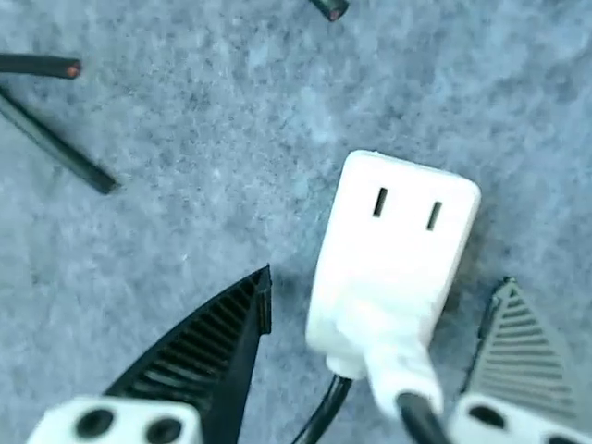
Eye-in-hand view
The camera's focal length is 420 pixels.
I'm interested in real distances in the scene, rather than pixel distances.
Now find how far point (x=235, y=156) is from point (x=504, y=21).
7.2 cm
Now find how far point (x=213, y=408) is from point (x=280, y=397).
6.3 cm
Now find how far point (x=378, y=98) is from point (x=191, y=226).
6.3 cm
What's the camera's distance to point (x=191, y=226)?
12.3 cm
